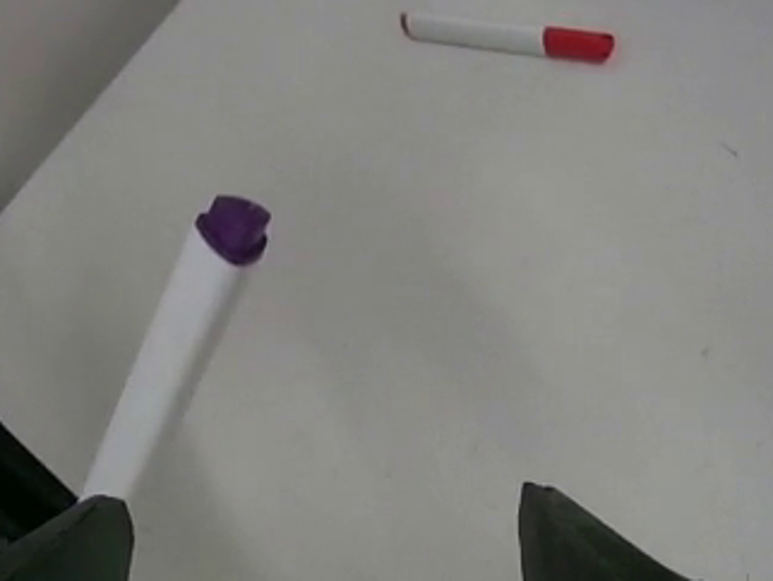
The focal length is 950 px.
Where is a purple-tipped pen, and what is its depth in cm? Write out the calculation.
Pixel: (183, 354)
Endpoints: (145, 336), (205, 366)
Size in the image = √((205 - 145)² + (366 - 336)²) = 67 px
True size ≈ 1.1 cm
Depth = focal length · true size / size in the image = 950 · 1.1 / 67 = 15.6 cm
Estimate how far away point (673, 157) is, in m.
0.364
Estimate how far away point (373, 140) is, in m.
0.468
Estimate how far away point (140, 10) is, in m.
0.682
